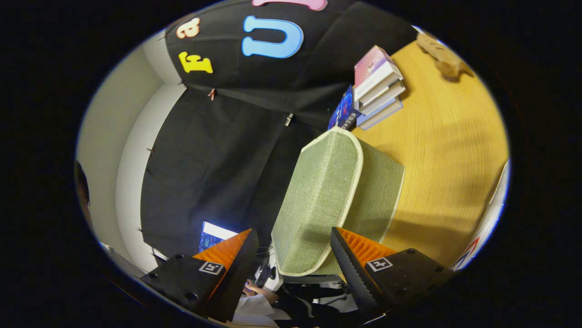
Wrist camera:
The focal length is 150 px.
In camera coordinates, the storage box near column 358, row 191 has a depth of 21.0 centimeters.
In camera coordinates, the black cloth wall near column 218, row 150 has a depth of 104.1 centimeters.
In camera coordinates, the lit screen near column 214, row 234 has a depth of 80.5 centimeters.
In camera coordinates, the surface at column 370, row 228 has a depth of 21.6 centimeters.
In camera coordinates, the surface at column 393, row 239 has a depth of 20.0 centimeters.
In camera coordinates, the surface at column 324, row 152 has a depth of 21.1 centimeters.
